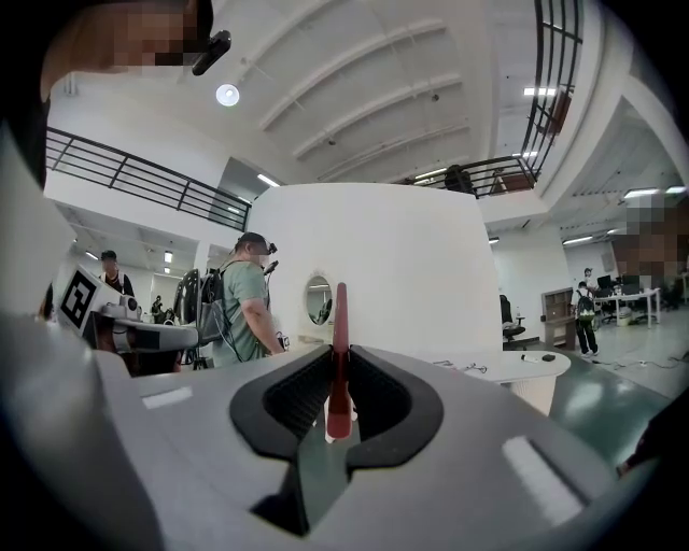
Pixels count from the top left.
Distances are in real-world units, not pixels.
Tell me how far it is between pixel column 289, row 159 and pixel column 404, row 257. Use a full sentence.

The real-world distance between pixel column 289, row 159 and pixel column 404, row 257 is approximately 5.63 m.

Along the viewing direction, how far away is pixel column 356, row 151? Tell me briefly.

The scene depth at pixel column 356, row 151 is 4.73 m.

I want to know how far the thin red stick is from the camera. Use a full sentence.

The distance between the lens and the thin red stick is 0.10 m.

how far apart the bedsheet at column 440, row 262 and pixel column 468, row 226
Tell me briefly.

I can't see the bedsheet here.

